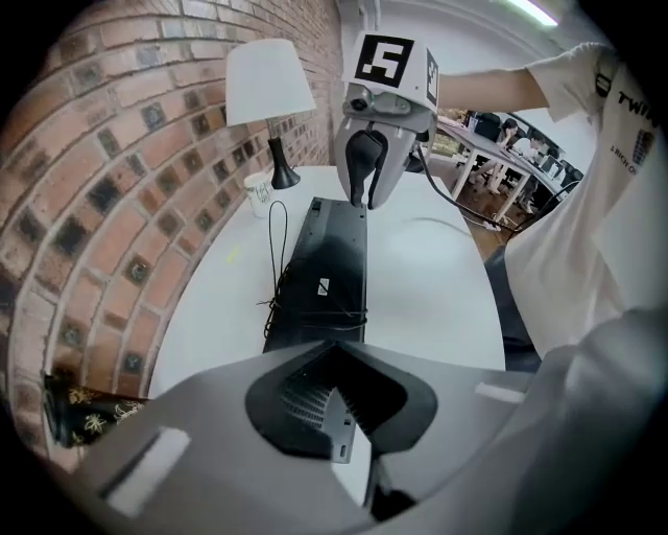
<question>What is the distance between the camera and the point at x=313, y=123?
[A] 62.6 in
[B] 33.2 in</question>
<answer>[B]</answer>
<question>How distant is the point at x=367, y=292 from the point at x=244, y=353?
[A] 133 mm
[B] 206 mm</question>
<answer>[B]</answer>
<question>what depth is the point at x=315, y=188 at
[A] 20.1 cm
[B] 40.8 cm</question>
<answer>[B]</answer>
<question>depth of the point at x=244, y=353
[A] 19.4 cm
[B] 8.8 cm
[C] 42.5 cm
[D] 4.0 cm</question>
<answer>[A]</answer>
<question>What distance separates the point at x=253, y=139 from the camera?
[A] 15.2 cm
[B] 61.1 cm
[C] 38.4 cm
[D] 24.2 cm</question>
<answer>[C]</answer>
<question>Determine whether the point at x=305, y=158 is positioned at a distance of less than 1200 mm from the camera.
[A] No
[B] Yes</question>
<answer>[B]</answer>
